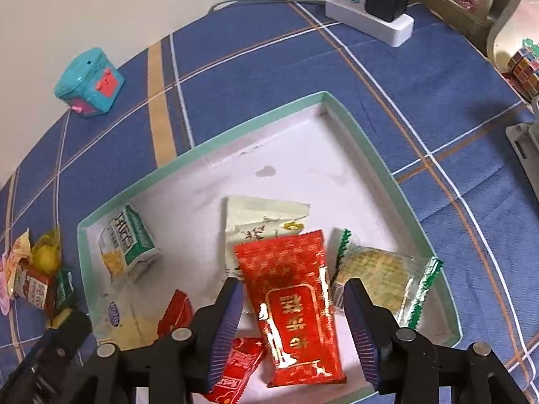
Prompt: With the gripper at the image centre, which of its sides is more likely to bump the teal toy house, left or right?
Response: left

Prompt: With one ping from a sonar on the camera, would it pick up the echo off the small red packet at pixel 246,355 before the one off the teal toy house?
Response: yes

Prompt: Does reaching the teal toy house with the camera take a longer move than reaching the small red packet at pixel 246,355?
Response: yes

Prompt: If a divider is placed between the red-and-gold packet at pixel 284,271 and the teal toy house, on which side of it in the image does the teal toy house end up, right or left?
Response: left

